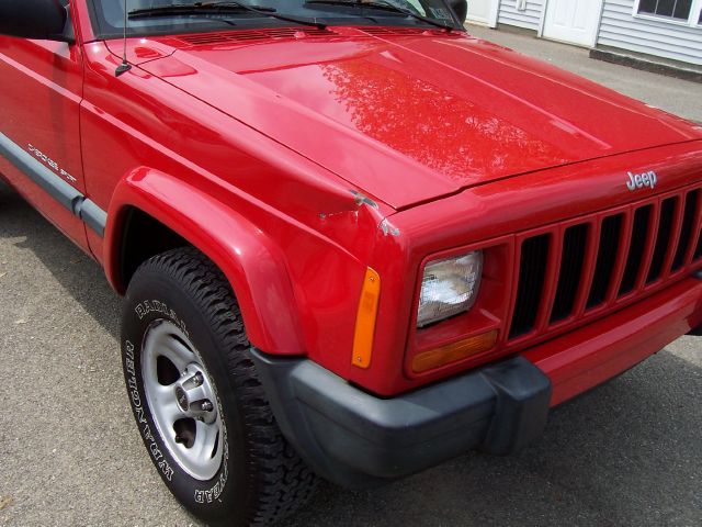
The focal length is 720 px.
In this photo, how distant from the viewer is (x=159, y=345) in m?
2.33

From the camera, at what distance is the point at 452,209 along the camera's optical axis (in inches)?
66.1

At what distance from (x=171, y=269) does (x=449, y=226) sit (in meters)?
0.91

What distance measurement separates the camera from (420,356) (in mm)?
1709

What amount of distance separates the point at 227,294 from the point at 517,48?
11.1 metres

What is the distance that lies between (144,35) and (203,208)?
0.95 metres

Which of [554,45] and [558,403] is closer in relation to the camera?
[558,403]

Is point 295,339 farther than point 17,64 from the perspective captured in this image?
No

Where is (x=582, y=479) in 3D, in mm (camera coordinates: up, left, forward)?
(-786, -846, 2635)

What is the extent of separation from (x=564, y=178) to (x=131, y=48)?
1.55 m

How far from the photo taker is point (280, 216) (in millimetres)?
1854

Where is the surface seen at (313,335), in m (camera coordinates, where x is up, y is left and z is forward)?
(-0.18, 0.09, 1.79)

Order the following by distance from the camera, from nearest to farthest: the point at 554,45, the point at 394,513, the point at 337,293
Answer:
the point at 337,293, the point at 394,513, the point at 554,45

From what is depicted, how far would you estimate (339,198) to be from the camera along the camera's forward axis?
5.66ft

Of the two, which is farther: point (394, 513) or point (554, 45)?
point (554, 45)

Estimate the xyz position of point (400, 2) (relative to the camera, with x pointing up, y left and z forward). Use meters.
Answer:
(1.23, -0.23, 3.40)

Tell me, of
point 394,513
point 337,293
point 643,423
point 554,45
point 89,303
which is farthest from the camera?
point 554,45

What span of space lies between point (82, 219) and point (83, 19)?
0.74 m

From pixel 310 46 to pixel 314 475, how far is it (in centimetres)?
153

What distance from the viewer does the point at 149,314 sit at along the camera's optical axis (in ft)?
7.44

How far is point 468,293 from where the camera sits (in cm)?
181

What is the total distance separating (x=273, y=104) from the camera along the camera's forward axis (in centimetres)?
209

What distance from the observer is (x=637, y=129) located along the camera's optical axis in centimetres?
235
